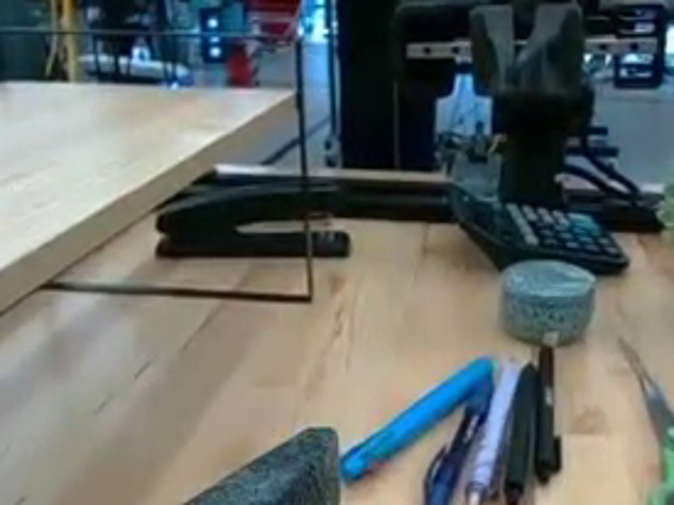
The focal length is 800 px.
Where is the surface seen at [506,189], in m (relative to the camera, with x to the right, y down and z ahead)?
(0.159, -0.059, 0.739)

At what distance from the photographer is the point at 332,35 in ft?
3.511

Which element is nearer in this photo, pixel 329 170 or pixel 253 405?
pixel 253 405

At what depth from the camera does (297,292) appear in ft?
1.943

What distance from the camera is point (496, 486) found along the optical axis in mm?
358

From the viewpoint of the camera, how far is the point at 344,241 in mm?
672

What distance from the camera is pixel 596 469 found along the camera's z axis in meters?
0.369

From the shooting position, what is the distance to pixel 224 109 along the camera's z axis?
46.3 cm

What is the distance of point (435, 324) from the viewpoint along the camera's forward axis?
1.749ft

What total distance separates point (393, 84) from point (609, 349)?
64.9 centimetres

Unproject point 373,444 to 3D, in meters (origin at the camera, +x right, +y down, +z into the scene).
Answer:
(0.018, 0.094, 0.382)

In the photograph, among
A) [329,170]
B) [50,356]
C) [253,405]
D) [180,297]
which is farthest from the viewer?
[329,170]

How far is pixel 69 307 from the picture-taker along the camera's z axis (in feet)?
1.902

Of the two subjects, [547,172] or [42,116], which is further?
[547,172]

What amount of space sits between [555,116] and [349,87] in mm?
440

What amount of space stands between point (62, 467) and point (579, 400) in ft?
0.893

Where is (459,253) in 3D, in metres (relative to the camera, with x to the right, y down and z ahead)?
(0.104, 0.001, 0.664)

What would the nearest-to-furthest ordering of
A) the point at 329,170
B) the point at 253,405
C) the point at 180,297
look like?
the point at 253,405 < the point at 180,297 < the point at 329,170

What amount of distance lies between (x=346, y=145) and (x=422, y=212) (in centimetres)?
38.8

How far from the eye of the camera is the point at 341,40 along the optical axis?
106.7cm

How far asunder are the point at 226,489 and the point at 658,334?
0.482 metres

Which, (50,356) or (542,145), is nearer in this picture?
(50,356)

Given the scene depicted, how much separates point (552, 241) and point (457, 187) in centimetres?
13.8
